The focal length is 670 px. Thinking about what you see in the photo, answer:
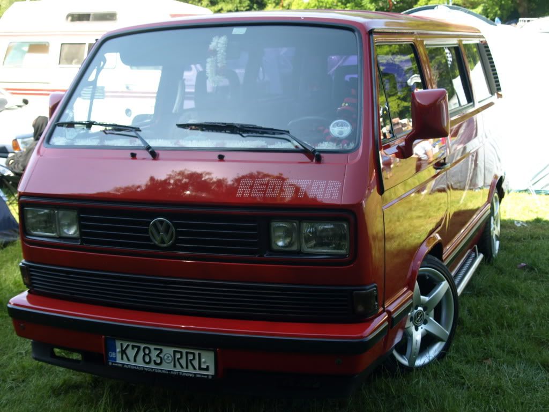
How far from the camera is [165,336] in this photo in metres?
3.13

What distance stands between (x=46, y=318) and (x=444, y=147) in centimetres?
265

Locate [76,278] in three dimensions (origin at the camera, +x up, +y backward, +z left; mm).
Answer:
(-370, -3436, 1016)

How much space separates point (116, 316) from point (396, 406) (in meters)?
1.57

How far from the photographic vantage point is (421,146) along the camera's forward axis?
12.8 feet

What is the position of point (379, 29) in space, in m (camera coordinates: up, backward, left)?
(0.95, -3.62, -0.57)

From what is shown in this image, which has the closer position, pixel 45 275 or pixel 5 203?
pixel 45 275

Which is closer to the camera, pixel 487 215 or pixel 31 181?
pixel 31 181

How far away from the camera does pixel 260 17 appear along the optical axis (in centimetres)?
375

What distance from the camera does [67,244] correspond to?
3.41 meters

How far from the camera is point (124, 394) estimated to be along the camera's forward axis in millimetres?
3850

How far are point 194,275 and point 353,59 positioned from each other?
1361mm

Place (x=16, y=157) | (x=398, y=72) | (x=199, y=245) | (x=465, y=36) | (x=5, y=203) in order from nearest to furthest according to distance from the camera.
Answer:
(x=199, y=245) < (x=398, y=72) < (x=465, y=36) < (x=5, y=203) < (x=16, y=157)

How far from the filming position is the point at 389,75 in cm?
372

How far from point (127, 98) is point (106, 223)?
0.97m

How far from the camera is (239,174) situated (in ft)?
10.3

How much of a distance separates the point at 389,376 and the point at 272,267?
127 centimetres

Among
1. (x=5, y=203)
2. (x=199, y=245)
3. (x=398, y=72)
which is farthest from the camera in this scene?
(x=5, y=203)

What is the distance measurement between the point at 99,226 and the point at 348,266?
1.26m

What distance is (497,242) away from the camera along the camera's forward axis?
678cm

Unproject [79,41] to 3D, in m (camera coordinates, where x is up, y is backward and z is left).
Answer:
(3.67, -14.98, 4.36)

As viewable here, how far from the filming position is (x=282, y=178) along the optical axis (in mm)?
3088

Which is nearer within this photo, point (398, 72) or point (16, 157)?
point (398, 72)
